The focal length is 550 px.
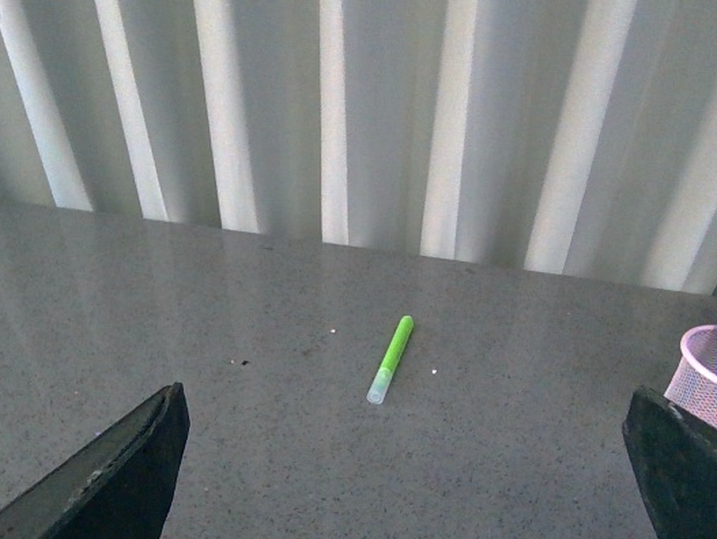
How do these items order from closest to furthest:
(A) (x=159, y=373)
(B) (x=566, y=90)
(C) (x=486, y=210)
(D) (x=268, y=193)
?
(A) (x=159, y=373) < (B) (x=566, y=90) < (C) (x=486, y=210) < (D) (x=268, y=193)

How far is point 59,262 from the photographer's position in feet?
2.320

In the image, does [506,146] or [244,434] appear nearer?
[244,434]

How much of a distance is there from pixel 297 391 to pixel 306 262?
25.7 cm

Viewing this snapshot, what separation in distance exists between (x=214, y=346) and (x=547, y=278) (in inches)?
17.16

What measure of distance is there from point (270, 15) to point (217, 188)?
25.9 centimetres

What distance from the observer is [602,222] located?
0.697 metres

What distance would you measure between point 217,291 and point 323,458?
0.955ft

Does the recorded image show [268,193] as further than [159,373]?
Yes

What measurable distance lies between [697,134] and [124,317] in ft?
2.243

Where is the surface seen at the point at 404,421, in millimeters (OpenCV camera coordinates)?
(41, 135, 480)

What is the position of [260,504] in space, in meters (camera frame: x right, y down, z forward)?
(-0.073, 0.176, 0.398)

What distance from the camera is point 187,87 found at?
2.454ft

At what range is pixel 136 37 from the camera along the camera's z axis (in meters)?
0.690

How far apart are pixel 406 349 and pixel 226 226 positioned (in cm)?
37.7

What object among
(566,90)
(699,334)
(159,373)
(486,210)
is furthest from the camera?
(486,210)

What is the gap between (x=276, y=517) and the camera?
1.272ft

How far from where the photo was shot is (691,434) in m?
0.083

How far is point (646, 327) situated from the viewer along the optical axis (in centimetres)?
63.0

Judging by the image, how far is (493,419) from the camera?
19.16 inches

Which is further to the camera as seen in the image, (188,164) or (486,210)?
(188,164)

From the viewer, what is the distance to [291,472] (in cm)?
42.4

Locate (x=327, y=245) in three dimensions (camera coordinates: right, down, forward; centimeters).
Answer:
(-4.5, -3.3, 77.8)
